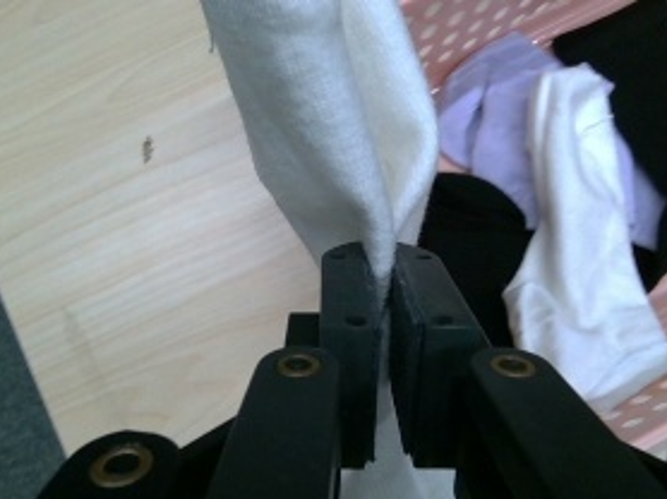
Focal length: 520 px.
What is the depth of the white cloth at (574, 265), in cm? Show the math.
Real size ≈ 15.6 cm
Edge pixels: (533, 93), (609, 405)
Apparent size = √((609 − 533)² + (405 − 93)²) = 321 px
Distance from the camera = focal length × real size ÷ apparent size = 520 × 15.6 ÷ 321 = 25.3 cm
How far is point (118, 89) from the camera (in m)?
0.31
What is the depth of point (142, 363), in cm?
29.1
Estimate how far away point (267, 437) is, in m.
0.06
